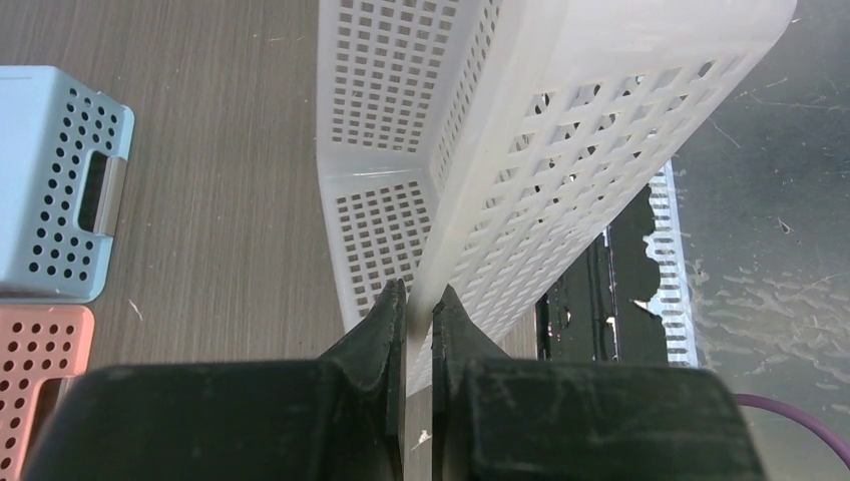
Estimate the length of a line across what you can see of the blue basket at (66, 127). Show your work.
Physical size ≈ 20.4 cm
Opposite edges: (67, 75), (67, 302)
Apparent size = 302 - 75 = 227 px
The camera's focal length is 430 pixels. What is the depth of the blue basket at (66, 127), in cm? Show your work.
Depth = focal length * physical size / apparent size = 430 * 20.4 / 227 = 38.6 cm
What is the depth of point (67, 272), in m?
0.39
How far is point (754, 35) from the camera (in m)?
0.11
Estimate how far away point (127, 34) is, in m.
0.48
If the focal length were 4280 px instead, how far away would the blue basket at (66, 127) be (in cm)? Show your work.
Depth = focal length * physical size / apparent size = 4280 * 20.4 / 227 = 384.6 cm
